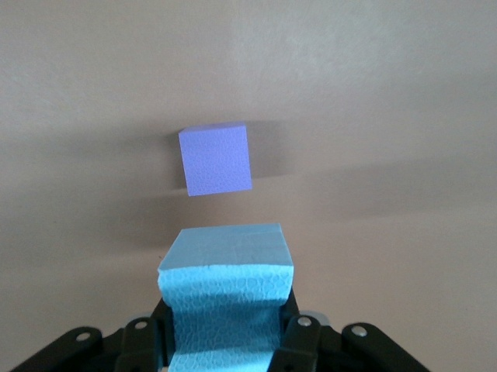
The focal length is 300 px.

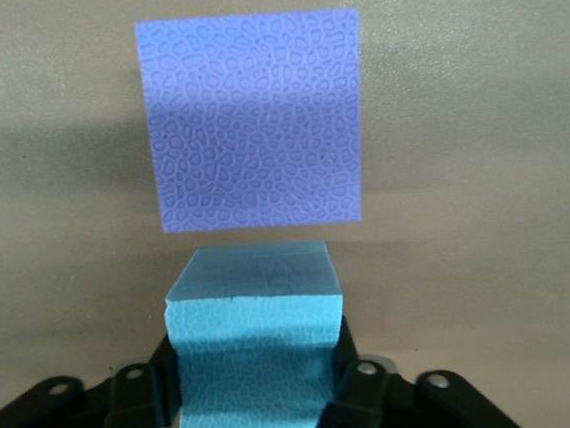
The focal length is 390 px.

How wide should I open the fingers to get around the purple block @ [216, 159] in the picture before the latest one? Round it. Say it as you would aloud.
six centimetres
